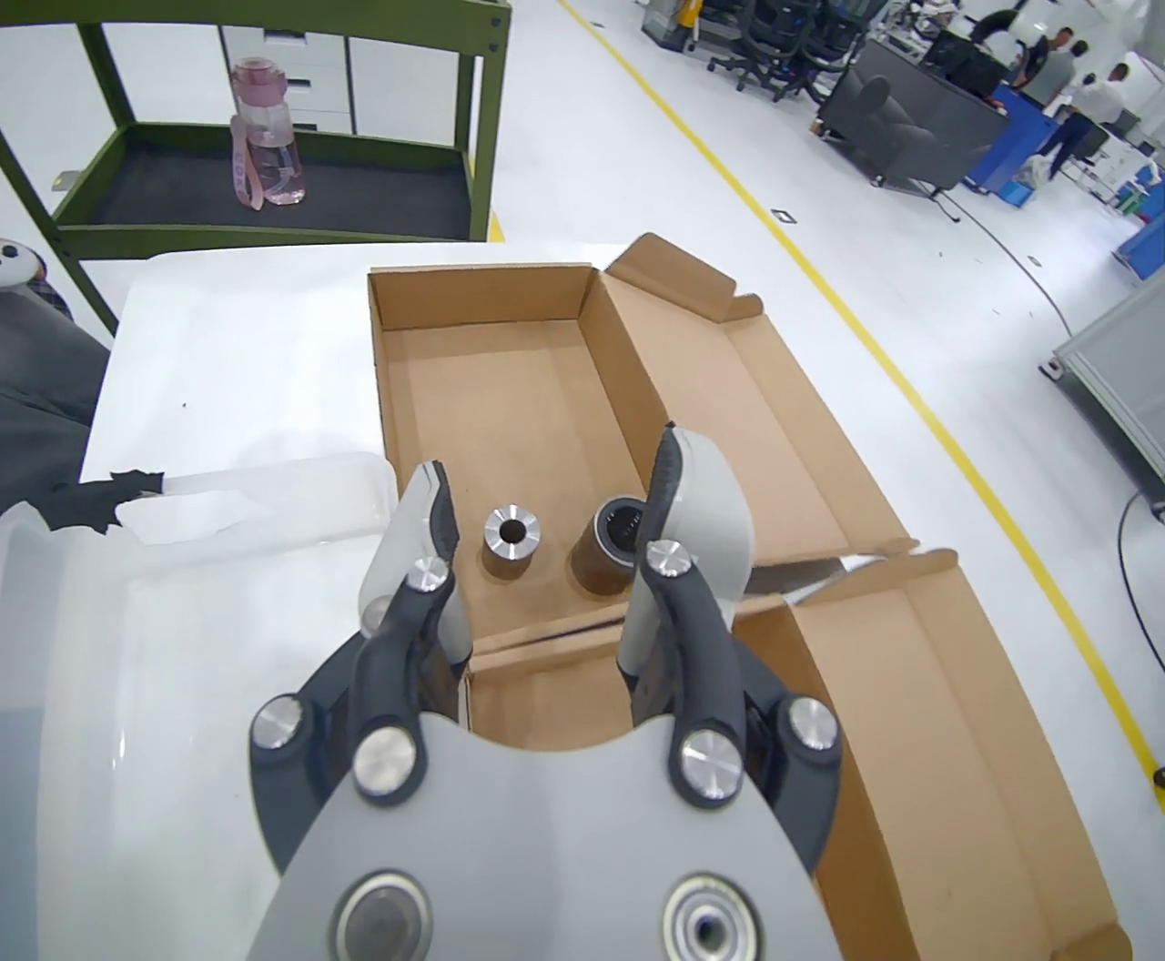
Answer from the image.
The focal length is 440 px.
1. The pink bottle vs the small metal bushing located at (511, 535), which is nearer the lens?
The small metal bushing sits closer.
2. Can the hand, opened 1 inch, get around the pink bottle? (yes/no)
no
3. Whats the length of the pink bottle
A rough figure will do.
It's about 8 inches long.
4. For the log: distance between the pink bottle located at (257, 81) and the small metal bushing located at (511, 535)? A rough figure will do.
roughly 32 inches
